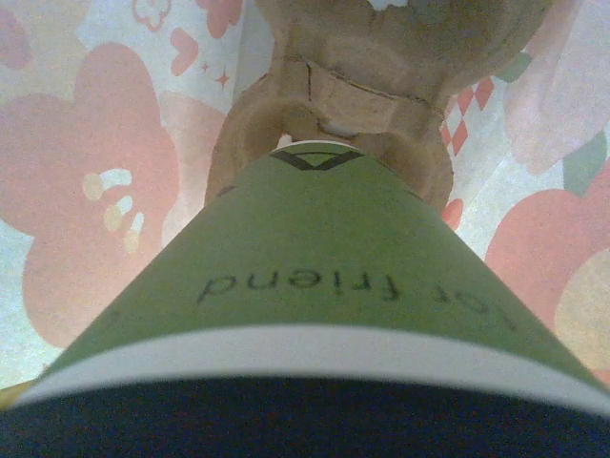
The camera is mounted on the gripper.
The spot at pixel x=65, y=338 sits 271 mm from the camera.
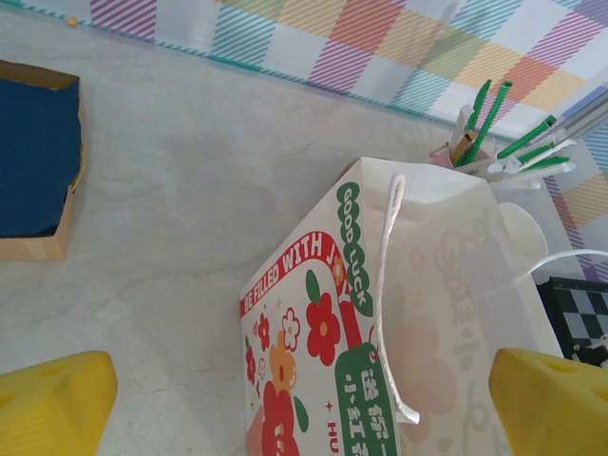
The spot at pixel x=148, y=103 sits 513 mm from the camera.
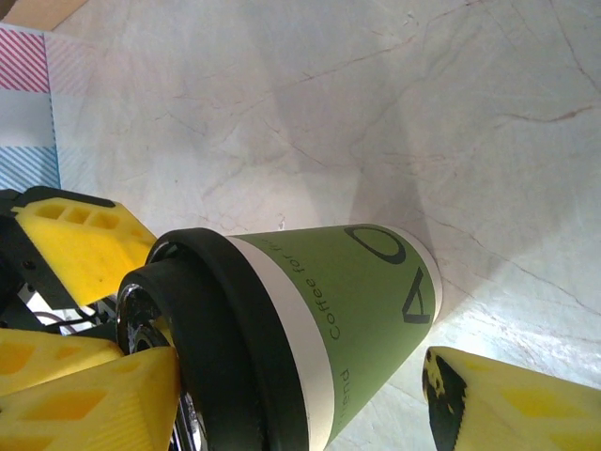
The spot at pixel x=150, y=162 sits 358 mm from the camera.
